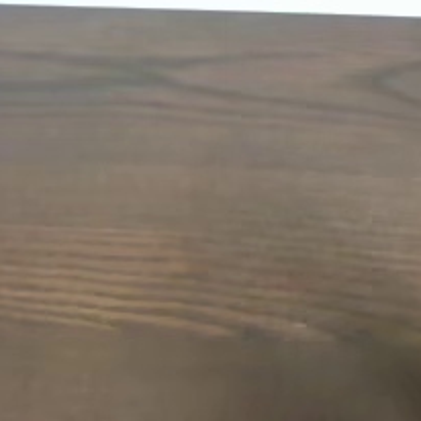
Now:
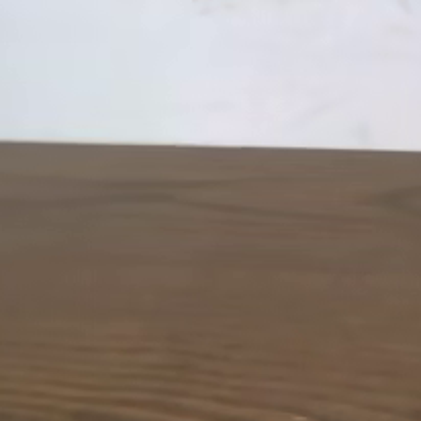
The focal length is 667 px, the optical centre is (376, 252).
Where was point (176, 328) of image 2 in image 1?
[190, 234]
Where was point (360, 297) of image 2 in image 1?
[348, 199]
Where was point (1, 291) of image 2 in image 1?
[26, 195]
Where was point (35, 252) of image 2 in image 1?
[48, 149]
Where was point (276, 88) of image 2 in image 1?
out of view
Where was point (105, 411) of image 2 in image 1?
[142, 320]
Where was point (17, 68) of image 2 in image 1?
out of view
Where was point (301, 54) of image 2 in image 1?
out of view
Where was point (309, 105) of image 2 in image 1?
out of view
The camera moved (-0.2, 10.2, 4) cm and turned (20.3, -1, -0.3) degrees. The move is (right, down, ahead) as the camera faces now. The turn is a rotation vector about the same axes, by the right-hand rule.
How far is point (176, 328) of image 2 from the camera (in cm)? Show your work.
Same point in image 1: (190, 234)
Lens distortion: small
Corrected for the turn = (190, 234) rotated by (-20.3, 1, 0.3) degrees = (192, 477)
Shift in y = 477 - 328 = 149 px
Pixels from centre = 477 - 252 = 225 px
Depth = (focal length × move down - pixels from centre × move ahead) / shift = (667 × 10.2 - 225 × 4) / 149 = (6803.4 - 900) / 149 = 5903.4 / 149 = 39.6 cm
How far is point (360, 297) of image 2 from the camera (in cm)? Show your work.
Same point in image 1: (348, 199)
Lens distortion: small
Corrected for the turn = (348, 199) rotated by (-20.3, 1, 0.3) degrees = (359, 440)
Shift in y = 440 - 297 = 143 px
Pixels from centre = 440 - 252 = 188 px
Depth = (focal length × move down - pixels from centre × move ahead) / shift = (667 × 10.2 - 188 × 4) / 143 = (6803.4 - 752) / 143 = 6051.4 / 143 = 42.3 cm
